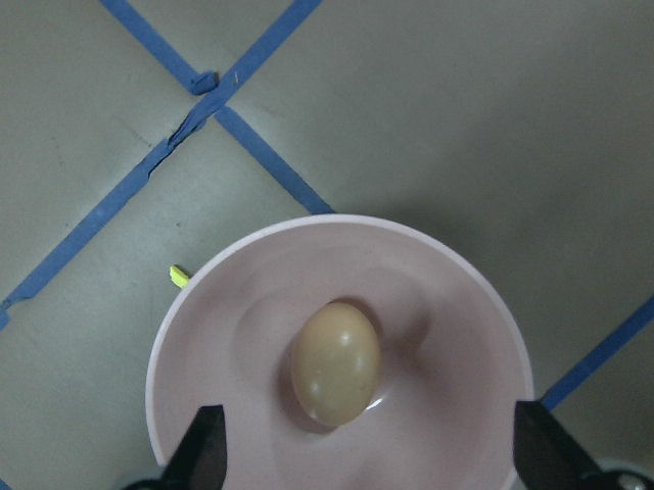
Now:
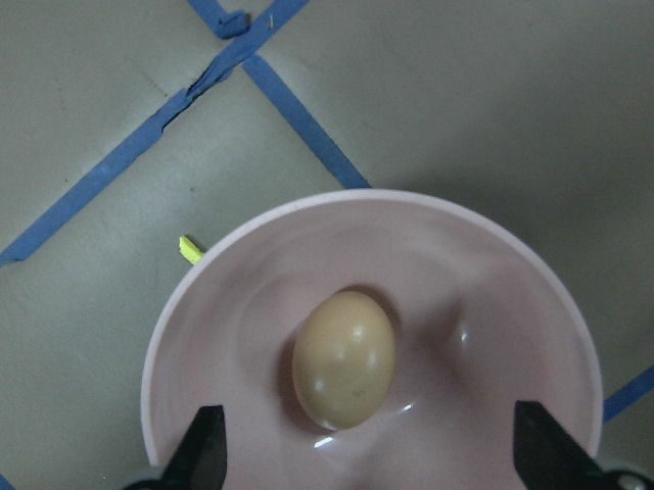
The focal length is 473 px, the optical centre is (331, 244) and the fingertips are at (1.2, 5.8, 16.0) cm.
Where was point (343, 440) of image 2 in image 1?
[337, 436]
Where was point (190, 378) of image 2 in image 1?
[191, 387]
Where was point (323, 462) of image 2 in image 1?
[318, 457]
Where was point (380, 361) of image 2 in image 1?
[367, 363]
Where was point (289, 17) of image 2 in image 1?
[251, 74]
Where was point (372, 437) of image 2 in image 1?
[363, 431]
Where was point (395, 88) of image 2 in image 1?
[348, 126]
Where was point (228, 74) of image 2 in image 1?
[202, 123]
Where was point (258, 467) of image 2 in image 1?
[257, 465]
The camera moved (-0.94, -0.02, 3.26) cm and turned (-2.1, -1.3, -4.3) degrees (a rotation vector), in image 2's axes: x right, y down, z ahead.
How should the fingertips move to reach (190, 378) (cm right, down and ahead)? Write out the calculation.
Same point in image 1: (191, 387)
Lens distortion: small
Without the rotation = (191, 387) rotated by (2.1, 1.3, 4.3) degrees = (194, 357)
Parallax in y = 357 - 378 = -21 px
Pixels from centre = 357 - 244 = 113 px
Depth = (focal length * move down - pixels from centre * move ahead) / parallax = (473 * (-0.02) - 113 * 3.26) / (-21) = (-9.46 - 368.38) / (-21) = -377.84 / (-21) = 18.0 cm
Right of the camera = (x - centre x) * depth / focal length = (190 - 331) * 18.0 / 473 = -5.4 cm
Down from the camera = (y - centre y) * depth / focal length = (378 - 244) * 18.0 / 473 = 5.1 cm
Offset = (right, down, depth) - fingertips = (-5.4, 5.1, 18.0) - (1.2, 5.8, 16.0) = (-6.6, -0.7, 2.0) cm
Between the fingers? no
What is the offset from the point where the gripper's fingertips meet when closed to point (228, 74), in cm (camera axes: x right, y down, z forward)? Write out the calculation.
Same point in image 1: (202, 123)
Lens distortion: small
Without the rotation = (202, 123) rotated by (2.1, 1.3, 4.3) degrees = (222, 96)
Parallax in y = 96 - 74 = 22 px
Pixels from centre = 96 - 244 = -148 px
Depth = (focal length * move down - pixels from centre * move ahead) / parallax = (473 * (-0.02) - (-148) * 3.26) / 22 = (-9.46 - (-482.48)) / 22 = 473.02 / 22 = 21.5 cm
Right of the camera = (x - centre x) * depth / focal length = (228 - 331) * 21.5 / 473 = -4.7 cm
Down from the camera = (y - centre y) * depth / focal length = (74 - 244) * 21.5 / 473 = -7.7 cm
Offset = (right, down, depth) - fingertips = (-4.7, -7.7, 21.5) - (1.2, 5.8, 16.0) = (-5.9, -13.5, 5.5) cm
Between the fingers? no
